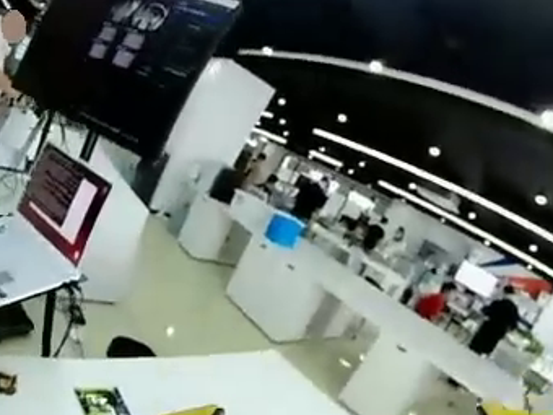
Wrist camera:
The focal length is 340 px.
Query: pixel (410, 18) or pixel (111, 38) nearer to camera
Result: It's pixel (111, 38).
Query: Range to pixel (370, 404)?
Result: Roughly 2.15 m from the viewpoint.
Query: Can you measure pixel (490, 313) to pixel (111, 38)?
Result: Estimated: 4.28 m.
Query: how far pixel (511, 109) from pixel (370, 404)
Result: Approximately 2.42 m.
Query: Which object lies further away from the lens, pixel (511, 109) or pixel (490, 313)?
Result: I think pixel (490, 313).
